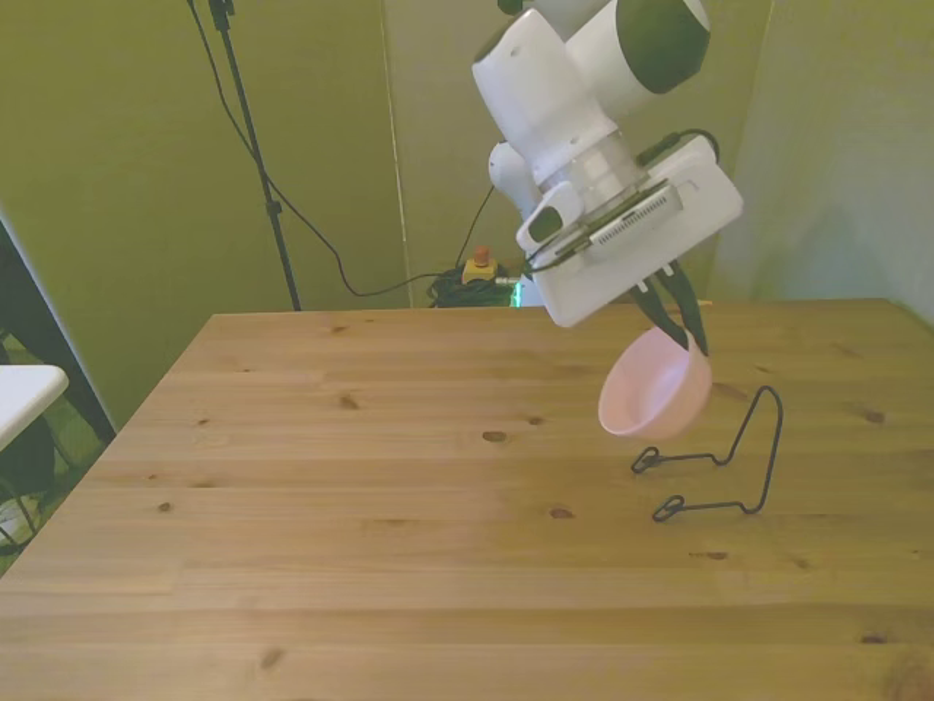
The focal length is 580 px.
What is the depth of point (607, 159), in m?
0.488
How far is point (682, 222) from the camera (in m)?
0.516
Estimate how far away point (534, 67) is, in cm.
47.6
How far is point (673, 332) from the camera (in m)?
0.545
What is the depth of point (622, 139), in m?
0.502
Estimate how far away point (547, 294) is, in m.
0.537
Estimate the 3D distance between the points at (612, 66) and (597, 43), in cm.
2.5
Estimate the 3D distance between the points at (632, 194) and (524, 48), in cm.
15.3
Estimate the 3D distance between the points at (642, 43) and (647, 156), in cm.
9.3
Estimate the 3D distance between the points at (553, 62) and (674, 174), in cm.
14.2
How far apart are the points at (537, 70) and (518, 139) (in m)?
0.056
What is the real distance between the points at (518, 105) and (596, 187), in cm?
9.5
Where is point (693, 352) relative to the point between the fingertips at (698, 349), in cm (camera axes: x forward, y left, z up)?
-1.0, 0.8, -0.3
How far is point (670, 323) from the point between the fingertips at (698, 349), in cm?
4.3
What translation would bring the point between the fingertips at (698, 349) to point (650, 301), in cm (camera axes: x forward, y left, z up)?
-1.7, 5.2, 4.5
